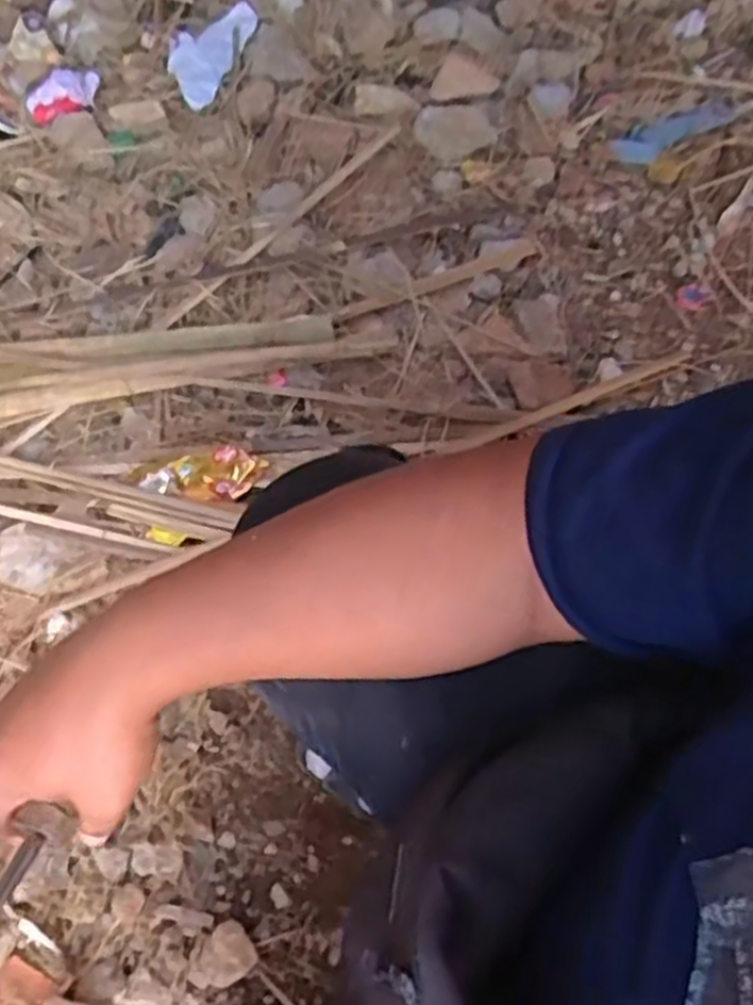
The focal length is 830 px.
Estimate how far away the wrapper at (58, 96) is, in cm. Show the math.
Edges: (25, 105), (100, 78)
True size ≈ 11.1 cm
Size in the image = sqrt((100 - 25)^2 + (105 - 78)^2) = 80 px
Distance = focal length * true size / size in the image = 830 * 11.1 / 80 = 115.2 cm
